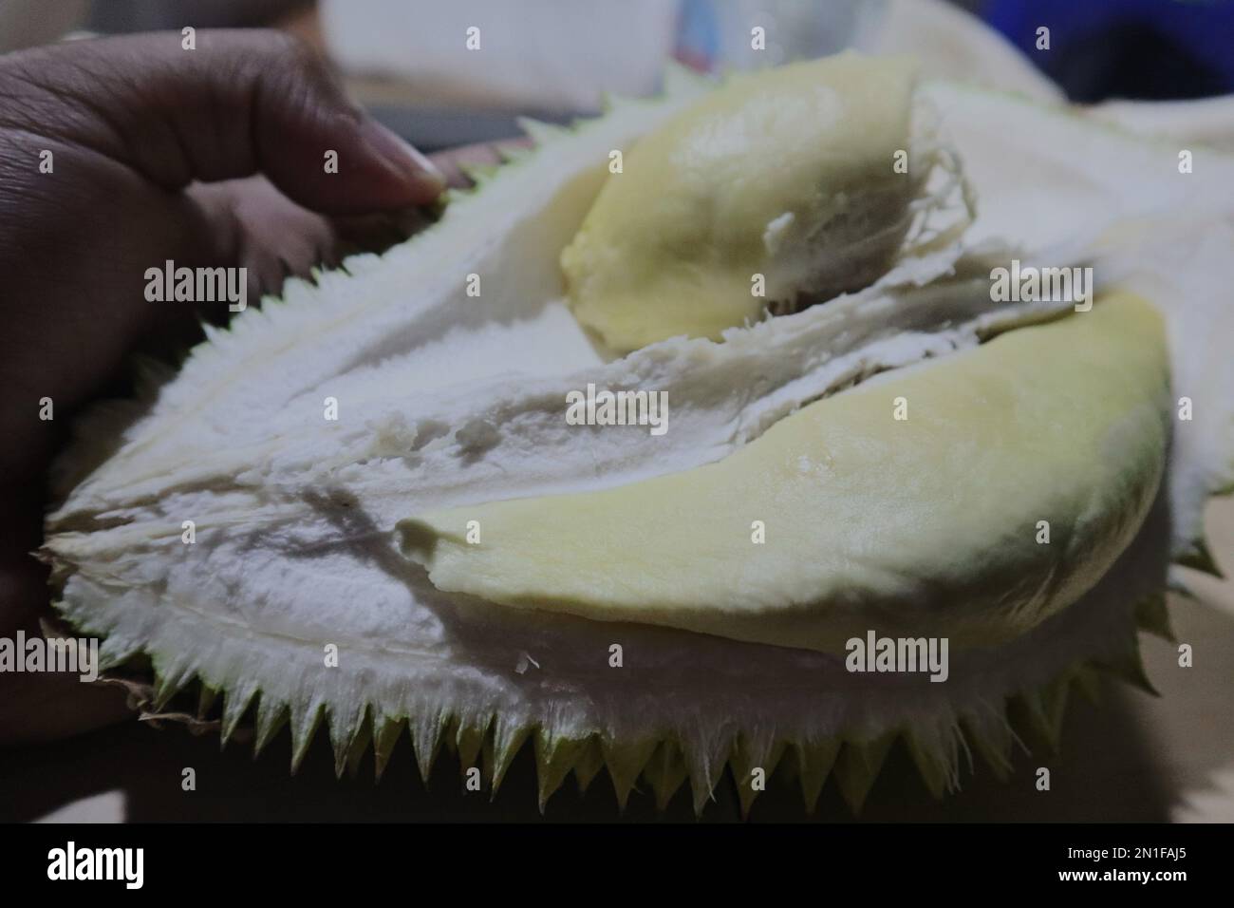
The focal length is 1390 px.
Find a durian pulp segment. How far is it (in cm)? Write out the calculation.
Location: (863, 504)
Opposite edges: (437, 584), (1165, 436)
Size in the image = √((1165 − 437)² + (584 − 436)²) = 743 px
Actual size ≈ 12.0 cm
Depth = focal length × actual size / size in the image = 1390 × 12.0 / 743 = 22.4 cm
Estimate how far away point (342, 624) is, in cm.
22.6
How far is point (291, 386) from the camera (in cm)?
24.3
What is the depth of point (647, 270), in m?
0.257
